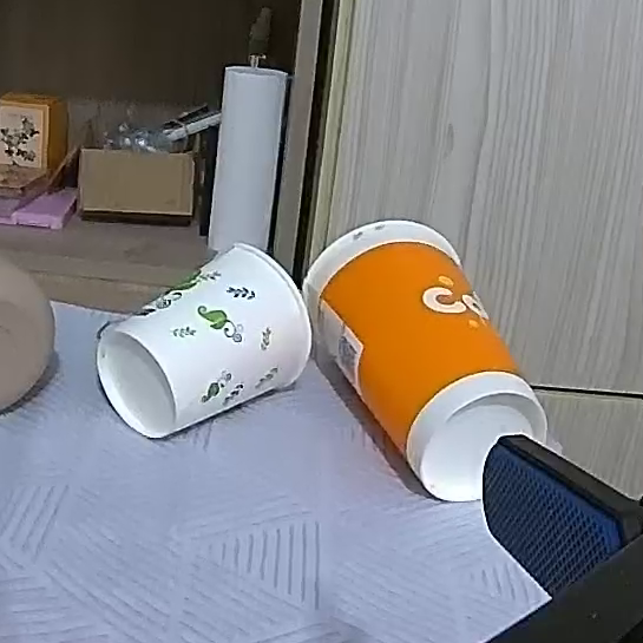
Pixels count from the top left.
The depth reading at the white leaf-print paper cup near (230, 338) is 38 cm.
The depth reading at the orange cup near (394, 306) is 40 cm.
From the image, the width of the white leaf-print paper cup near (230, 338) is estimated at 6 cm.
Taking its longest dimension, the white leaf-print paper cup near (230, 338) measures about 10 cm.
